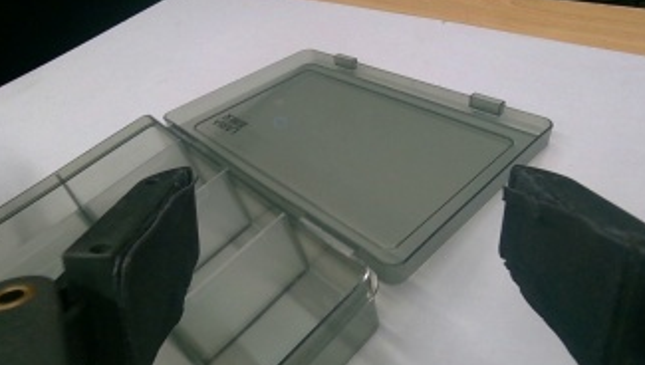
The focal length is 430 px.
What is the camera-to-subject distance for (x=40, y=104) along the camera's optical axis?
425 mm

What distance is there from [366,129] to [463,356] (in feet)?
0.49

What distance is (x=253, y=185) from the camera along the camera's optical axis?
203mm

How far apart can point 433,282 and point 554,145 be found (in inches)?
4.24

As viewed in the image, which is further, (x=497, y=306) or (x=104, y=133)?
(x=104, y=133)

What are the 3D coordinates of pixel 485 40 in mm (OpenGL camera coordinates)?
(122, 106, -321)

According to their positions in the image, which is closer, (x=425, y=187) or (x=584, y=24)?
(x=425, y=187)

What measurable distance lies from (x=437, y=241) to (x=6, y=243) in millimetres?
232

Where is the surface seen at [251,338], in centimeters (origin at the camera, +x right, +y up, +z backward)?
(-3.2, -6.9, -19.4)

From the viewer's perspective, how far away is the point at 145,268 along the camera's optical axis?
0.07 metres

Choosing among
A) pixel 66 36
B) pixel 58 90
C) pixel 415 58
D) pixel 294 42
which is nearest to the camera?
pixel 415 58

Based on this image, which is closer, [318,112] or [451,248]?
[451,248]

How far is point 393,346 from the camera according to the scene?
0.588ft

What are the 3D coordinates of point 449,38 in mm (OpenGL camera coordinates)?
(99, 112, -334)

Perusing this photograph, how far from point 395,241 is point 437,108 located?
109mm

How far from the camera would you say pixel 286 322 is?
0.643 feet

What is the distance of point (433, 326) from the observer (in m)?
0.18

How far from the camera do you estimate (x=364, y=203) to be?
23.3 cm

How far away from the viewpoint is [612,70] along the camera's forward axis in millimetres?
265

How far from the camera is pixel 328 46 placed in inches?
14.62

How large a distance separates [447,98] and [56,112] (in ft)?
1.17

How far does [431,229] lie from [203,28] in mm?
370

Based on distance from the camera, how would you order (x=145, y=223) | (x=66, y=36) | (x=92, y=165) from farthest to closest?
(x=66, y=36)
(x=92, y=165)
(x=145, y=223)
